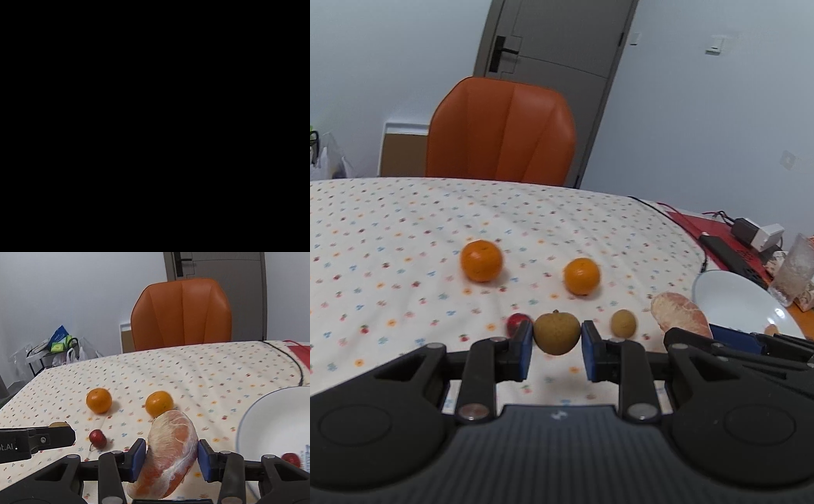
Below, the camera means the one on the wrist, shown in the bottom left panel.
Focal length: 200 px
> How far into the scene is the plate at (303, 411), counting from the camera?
210 millimeters.
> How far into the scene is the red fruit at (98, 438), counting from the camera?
246 millimeters.
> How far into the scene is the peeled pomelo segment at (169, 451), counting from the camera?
119 millimeters.
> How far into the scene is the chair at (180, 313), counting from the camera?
972 millimeters.
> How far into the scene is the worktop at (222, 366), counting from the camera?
395 millimeters.
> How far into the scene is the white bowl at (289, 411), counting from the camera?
215 millimeters.
